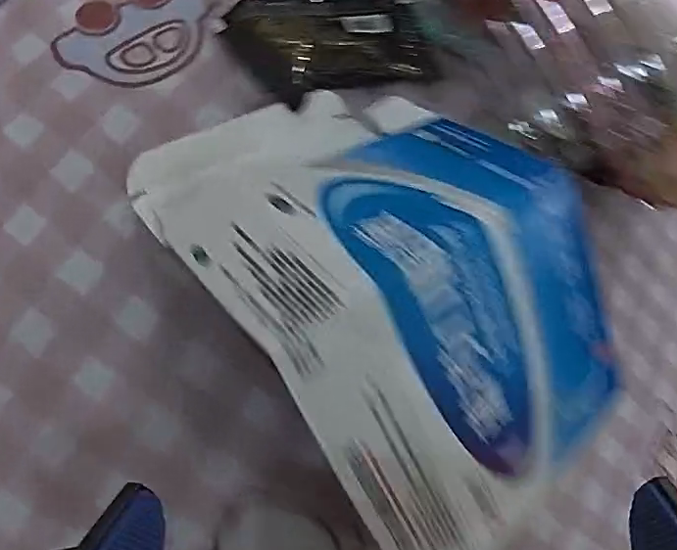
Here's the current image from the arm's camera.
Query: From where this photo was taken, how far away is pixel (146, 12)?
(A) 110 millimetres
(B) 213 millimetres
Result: (B) 213 millimetres
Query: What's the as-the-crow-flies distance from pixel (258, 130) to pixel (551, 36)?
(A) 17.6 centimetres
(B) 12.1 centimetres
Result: (B) 12.1 centimetres
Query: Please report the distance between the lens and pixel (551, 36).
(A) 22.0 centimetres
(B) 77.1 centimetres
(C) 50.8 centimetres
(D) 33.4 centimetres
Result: (A) 22.0 centimetres
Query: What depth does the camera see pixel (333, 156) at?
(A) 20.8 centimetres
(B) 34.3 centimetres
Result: (A) 20.8 centimetres
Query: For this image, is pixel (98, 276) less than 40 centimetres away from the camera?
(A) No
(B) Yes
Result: (B) Yes
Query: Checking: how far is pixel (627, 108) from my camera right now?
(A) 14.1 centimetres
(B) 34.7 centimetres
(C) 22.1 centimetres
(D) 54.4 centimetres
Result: (C) 22.1 centimetres
